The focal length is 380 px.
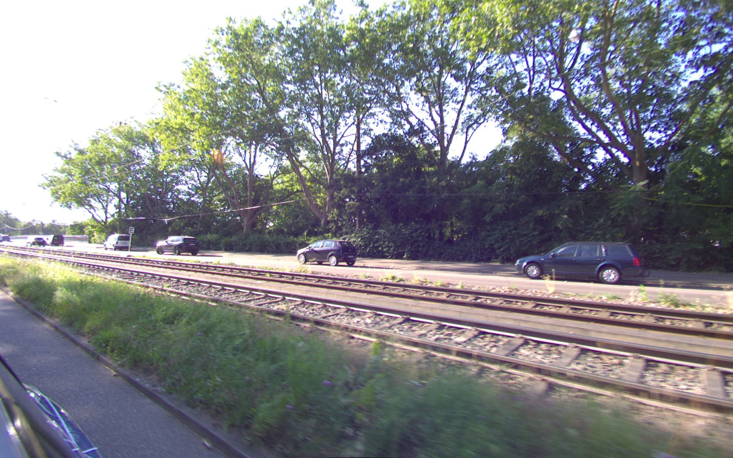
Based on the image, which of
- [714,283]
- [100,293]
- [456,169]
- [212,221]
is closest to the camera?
[100,293]

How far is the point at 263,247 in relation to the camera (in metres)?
34.9

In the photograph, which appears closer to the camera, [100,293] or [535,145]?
[100,293]

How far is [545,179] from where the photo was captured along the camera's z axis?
69.1 feet

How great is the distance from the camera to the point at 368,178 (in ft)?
86.9

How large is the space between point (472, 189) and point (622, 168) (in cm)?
845

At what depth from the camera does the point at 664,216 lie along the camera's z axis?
19499 millimetres

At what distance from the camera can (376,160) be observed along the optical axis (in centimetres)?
2801

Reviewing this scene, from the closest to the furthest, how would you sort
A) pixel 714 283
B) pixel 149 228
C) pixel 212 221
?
pixel 714 283
pixel 212 221
pixel 149 228

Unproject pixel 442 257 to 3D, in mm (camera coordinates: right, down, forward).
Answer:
(5096, 1832, 23809)

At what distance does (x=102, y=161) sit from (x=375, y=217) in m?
42.7

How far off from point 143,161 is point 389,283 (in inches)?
2011

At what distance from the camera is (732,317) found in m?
6.21

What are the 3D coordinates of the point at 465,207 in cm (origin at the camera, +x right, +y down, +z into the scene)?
(617, -117, 2246)

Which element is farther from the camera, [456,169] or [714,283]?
[456,169]

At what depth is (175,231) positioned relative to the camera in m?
45.9

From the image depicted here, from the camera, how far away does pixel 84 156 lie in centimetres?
5463

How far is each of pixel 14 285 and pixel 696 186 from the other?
2359 cm

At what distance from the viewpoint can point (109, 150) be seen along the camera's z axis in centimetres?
5039

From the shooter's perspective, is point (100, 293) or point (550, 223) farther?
point (550, 223)

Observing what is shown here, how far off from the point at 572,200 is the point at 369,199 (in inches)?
550

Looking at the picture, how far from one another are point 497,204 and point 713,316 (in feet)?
49.8

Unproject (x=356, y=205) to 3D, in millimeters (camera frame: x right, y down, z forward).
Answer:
(-290, -1467, 26252)
